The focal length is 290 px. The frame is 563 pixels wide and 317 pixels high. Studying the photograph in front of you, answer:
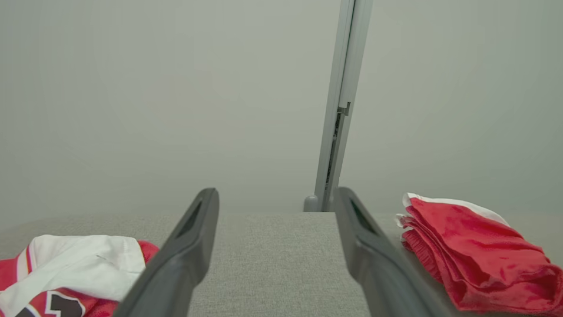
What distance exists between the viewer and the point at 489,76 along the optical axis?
2.392 ft

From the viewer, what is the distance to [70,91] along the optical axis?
24.29 inches

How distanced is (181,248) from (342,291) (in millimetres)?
255

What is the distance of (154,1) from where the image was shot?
581 mm

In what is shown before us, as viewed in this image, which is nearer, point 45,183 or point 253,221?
point 253,221

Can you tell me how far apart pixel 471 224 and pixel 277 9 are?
1.777 ft

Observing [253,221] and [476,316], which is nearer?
[476,316]

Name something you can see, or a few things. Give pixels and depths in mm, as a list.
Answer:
- folded red garment (483,268): 257 mm

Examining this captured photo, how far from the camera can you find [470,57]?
70.6 cm

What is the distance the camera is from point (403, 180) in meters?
0.805

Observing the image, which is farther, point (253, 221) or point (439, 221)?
point (253, 221)

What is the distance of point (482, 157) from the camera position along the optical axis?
0.808m

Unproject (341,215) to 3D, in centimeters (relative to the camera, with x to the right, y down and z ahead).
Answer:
(2.0, 1.9, 9.5)

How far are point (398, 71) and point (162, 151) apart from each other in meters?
0.604

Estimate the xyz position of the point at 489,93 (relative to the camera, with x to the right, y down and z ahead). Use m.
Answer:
(0.546, -0.171, 0.745)

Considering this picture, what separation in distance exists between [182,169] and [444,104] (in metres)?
0.689

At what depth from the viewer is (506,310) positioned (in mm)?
250

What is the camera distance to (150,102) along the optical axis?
650mm
